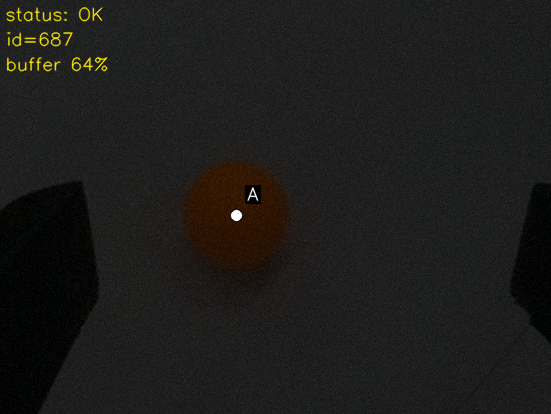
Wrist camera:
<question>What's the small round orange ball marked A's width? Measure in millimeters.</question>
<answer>39 millimetres.</answer>
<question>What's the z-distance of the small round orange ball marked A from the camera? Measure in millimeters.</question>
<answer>179 millimetres.</answer>
